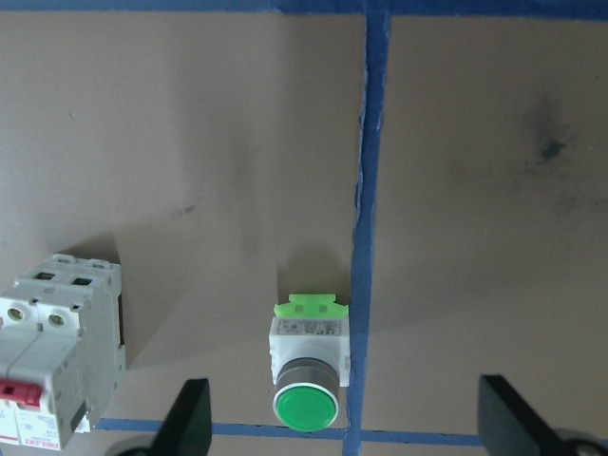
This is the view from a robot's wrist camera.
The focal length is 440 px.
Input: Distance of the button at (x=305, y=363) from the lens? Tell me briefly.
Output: 186 millimeters from the camera.
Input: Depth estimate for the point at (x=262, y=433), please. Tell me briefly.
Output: Approximately 272 millimeters.
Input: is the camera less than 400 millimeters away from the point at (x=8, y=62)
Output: Yes
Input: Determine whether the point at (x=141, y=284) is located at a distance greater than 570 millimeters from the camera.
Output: No
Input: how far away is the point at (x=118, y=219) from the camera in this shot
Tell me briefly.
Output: Looks like 216 millimeters.
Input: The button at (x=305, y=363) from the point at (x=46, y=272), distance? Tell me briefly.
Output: 132 millimeters or so.
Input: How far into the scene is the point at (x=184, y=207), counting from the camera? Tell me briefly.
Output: Looks like 211 millimeters.
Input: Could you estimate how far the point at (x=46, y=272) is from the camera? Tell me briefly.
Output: Roughly 210 millimeters from the viewpoint.
